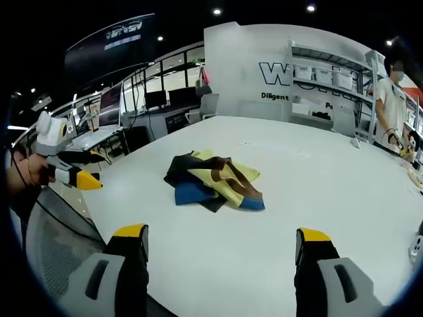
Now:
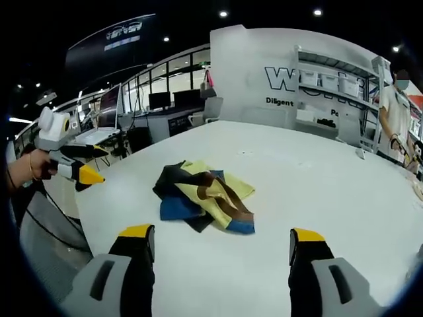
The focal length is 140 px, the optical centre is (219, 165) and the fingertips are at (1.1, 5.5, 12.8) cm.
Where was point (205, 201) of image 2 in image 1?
[218, 183]
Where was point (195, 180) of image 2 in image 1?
[207, 165]
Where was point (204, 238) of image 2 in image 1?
[218, 218]
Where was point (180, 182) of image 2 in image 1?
[192, 168]
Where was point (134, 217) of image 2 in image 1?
[148, 206]
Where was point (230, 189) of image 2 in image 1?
[239, 173]
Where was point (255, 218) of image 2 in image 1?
[263, 197]
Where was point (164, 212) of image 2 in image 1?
[179, 197]
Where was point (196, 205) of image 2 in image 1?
[209, 188]
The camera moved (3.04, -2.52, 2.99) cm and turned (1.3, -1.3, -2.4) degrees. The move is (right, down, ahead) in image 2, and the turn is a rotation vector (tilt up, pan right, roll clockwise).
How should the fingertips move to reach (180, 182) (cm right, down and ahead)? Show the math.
In image 1: (192, 168)
Lens distortion: too large to triangulate
Depth by eye ≈ 29.1 cm
Right of the camera ≈ -8.6 cm
Down from the camera ≈ 3.7 cm
From the fingertips = (right, down, depth) − fingertips = (-8.6, 3.7, 29.1) − (1.1, 5.5, 12.8) = (-9.7, -1.8, 16.3) cm
Would closing now pinch that exact spot? no
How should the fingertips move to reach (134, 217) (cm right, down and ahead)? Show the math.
In image 1: (148, 206)
Lens distortion: too large to triangulate
Depth by eye ≈ 26.2 cm
Right of the camera ≈ -19.7 cm
Down from the camera ≈ 12.0 cm
From the fingertips = (right, down, depth) − fingertips = (-19.7, 12.0, 26.2) − (1.1, 5.5, 12.8) = (-20.8, 6.5, 13.4) cm
Would closing now pinch that exact spot? no
